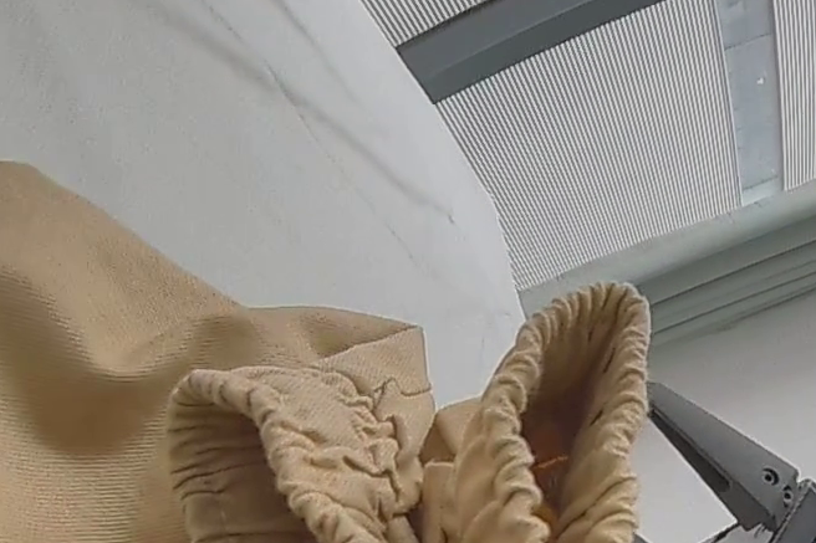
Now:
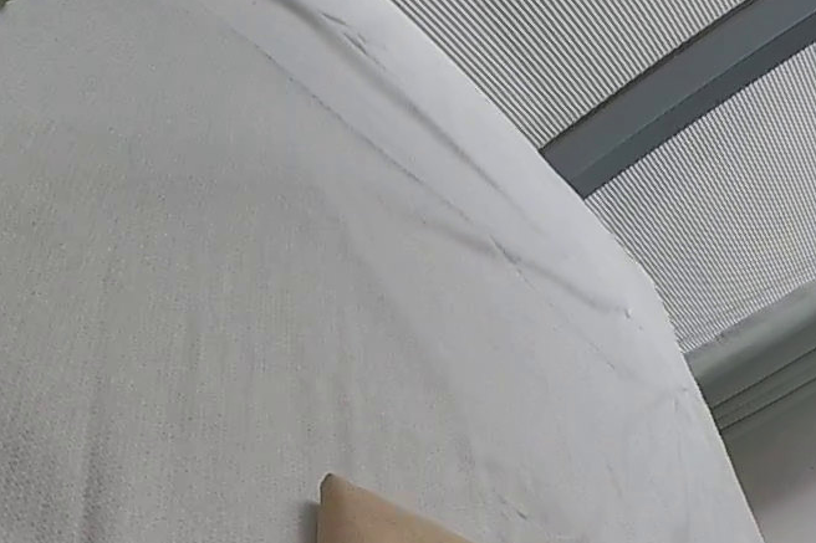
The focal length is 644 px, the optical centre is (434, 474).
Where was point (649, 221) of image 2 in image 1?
[501, 143]
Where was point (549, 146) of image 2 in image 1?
[406, 43]
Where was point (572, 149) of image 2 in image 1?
[430, 50]
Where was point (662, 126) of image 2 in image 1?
[529, 42]
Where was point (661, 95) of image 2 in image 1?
[534, 10]
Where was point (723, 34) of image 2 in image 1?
out of view
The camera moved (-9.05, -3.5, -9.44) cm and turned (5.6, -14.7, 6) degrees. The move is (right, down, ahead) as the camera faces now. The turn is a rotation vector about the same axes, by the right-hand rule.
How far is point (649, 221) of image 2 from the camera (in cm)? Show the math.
Match in image 1: (501, 143)
Lens distortion: too large to triangulate
Depth by eye ≈ 143.8 cm
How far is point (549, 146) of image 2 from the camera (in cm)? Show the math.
Match in image 1: (406, 43)
Lens distortion: too large to triangulate
Depth by eye ≈ 136.1 cm
